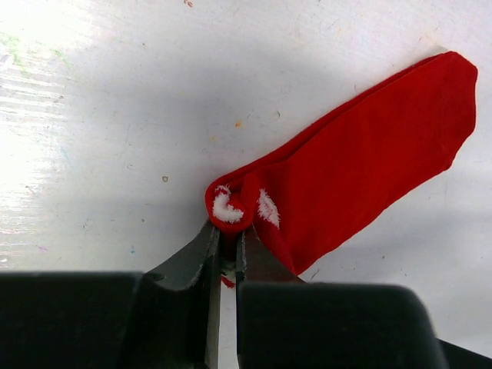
Does the red socks seen at [369, 161] lie on the left-hand or right-hand side of the gripper?
A: left B: right
B: right
What is the lateral distance, with direction, from the gripper tips to the small roll seen at [229, 206]?
left: 0.001 metres
The red socks seen at [369, 161]: still ahead of the fingertips after they advance 0.02 metres in the direction they face?
A: No B: Yes
B: Yes
